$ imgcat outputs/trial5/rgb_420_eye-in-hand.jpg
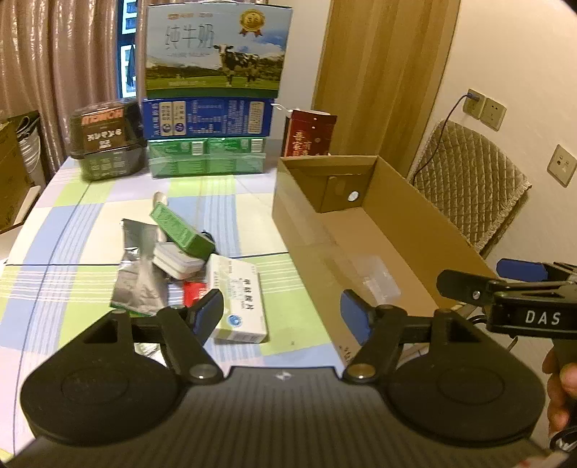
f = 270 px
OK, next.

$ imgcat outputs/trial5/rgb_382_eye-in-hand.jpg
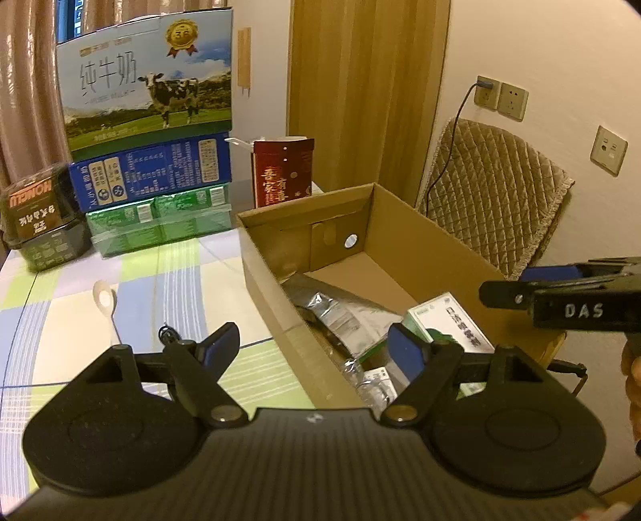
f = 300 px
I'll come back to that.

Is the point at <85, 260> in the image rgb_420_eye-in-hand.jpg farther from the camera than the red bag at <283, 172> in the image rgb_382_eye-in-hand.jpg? no
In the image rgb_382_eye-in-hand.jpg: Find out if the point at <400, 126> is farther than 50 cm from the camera yes
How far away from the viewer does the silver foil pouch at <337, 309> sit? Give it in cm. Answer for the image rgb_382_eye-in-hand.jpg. 31.8
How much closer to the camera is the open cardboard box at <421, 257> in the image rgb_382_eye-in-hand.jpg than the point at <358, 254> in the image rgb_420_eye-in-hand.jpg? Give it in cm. 8.2
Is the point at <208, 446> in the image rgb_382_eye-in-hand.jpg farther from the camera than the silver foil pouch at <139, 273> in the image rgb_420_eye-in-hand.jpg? no
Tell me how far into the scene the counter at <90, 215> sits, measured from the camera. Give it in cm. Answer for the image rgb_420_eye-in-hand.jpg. 44.5
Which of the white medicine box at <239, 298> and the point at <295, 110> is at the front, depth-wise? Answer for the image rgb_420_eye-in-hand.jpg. white medicine box at <239, 298>
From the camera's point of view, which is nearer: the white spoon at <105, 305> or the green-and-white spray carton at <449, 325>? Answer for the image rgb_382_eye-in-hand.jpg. green-and-white spray carton
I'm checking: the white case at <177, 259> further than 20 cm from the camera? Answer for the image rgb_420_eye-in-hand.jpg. yes
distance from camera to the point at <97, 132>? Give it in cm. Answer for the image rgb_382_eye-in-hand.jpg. 33.4
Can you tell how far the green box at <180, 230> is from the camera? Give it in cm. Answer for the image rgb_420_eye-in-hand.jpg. 37.8
